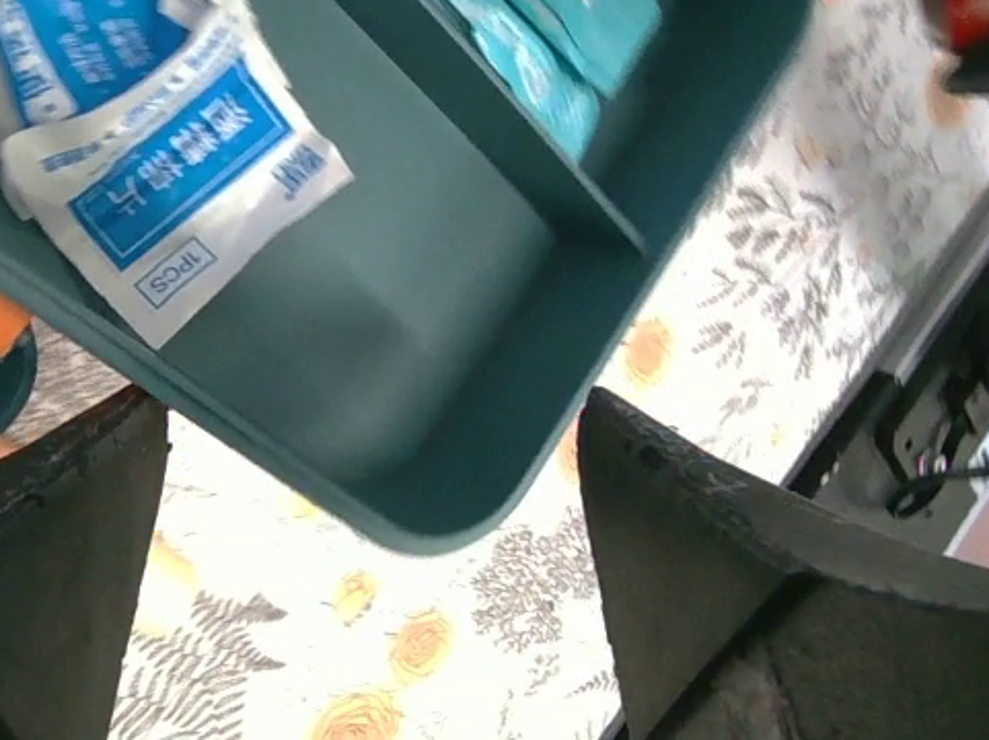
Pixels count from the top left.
how far left or right do the fingers have to go to be in line with the tray seen at column 389, row 360
Use cm.
Right: 0.4 centimetres.

If we only count the gripper's forward direction, how far is the tray seen at column 389, row 360 from the fingertips? Use cm.
Around 2.5 centimetres.

